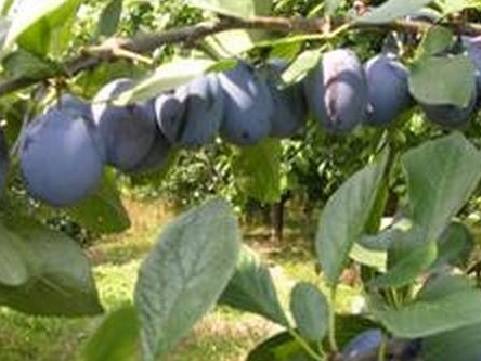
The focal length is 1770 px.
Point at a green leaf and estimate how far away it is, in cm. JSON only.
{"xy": [184, 275], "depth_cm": 63.3}
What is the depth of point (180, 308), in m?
0.634
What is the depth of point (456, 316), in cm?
63.0
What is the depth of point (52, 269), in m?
0.720
